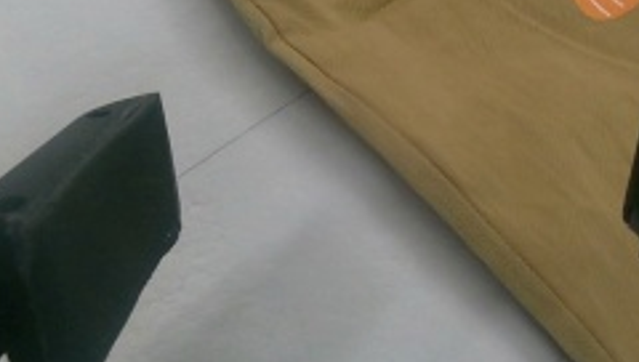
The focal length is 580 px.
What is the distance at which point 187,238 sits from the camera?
0.141m

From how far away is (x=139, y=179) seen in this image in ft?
0.297

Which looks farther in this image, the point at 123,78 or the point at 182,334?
the point at 123,78

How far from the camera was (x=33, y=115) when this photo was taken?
0.503 ft

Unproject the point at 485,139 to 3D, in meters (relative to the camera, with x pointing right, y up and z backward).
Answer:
(0.045, 0.011, -0.154)

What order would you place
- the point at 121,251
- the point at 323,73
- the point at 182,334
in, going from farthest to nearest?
the point at 323,73 → the point at 182,334 → the point at 121,251

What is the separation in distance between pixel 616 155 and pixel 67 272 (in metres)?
0.140

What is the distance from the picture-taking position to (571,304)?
0.447 feet

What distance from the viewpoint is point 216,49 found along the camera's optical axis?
0.541 ft

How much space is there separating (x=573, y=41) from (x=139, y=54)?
0.127 m

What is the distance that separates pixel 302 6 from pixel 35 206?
0.113m

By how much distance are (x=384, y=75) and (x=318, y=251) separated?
55 mm

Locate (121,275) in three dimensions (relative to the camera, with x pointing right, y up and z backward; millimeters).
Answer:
(-28, -14, -86)

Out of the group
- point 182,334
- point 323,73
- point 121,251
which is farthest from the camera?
point 323,73

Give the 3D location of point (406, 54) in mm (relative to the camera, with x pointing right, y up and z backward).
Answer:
(25, 36, -165)

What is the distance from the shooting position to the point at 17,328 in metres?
0.071

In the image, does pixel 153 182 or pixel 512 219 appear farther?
pixel 512 219

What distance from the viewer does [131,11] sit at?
16.9 cm

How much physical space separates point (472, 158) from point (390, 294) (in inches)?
1.72

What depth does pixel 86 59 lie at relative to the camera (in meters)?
0.162

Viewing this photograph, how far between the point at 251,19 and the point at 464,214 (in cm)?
7.7

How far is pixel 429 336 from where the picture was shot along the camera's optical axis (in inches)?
5.22

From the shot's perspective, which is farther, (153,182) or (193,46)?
(193,46)
